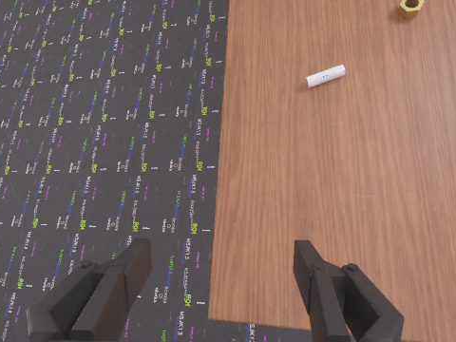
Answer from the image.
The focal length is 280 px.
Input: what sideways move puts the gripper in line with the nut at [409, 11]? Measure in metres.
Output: 0.236 metres right.
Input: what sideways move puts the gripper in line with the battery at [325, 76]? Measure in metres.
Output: 0.124 metres right.
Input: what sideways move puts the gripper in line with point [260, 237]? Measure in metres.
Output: 0.037 metres right.
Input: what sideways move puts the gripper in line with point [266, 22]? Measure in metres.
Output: 0.051 metres right.
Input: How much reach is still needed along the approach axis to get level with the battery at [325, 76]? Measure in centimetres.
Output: About 24.4 centimetres.
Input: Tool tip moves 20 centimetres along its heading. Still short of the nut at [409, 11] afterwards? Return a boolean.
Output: True
